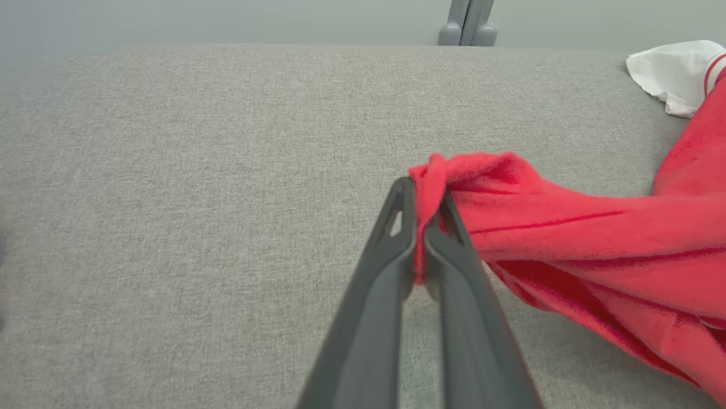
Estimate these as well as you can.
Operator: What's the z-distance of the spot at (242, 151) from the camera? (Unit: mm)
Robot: 254
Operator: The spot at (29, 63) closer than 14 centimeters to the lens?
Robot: no
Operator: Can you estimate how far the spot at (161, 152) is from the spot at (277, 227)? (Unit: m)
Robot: 0.099
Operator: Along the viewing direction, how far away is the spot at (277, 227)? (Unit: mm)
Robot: 221
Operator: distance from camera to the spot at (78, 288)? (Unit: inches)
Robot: 8.0
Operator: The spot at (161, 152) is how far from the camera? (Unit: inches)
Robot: 10.0
